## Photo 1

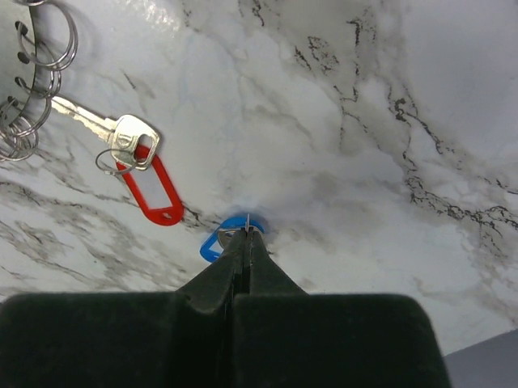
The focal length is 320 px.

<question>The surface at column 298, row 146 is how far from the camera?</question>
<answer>135mm.</answer>
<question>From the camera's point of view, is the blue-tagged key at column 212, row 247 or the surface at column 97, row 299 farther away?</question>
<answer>The blue-tagged key at column 212, row 247.</answer>
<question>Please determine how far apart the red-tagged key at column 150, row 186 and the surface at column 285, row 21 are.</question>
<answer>98mm.</answer>
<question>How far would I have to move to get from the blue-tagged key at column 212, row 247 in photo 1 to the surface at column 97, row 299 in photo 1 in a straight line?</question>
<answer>147mm.</answer>
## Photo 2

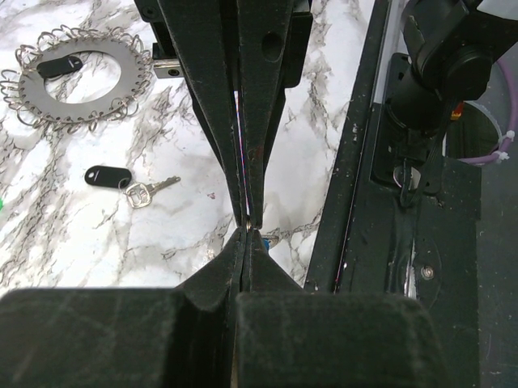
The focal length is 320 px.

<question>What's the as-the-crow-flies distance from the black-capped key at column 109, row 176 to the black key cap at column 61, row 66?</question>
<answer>170mm.</answer>
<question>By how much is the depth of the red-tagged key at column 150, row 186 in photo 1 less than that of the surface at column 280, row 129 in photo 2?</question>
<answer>195mm.</answer>
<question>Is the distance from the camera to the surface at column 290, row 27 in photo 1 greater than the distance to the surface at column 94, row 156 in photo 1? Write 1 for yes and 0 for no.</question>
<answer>0</answer>
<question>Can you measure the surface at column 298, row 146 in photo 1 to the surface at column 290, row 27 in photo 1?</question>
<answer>46mm.</answer>
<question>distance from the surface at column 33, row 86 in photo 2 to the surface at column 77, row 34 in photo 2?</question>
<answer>97mm.</answer>
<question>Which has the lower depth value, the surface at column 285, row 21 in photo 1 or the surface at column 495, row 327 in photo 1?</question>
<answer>The surface at column 285, row 21 in photo 1.</answer>
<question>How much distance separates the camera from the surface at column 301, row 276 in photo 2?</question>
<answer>283mm.</answer>
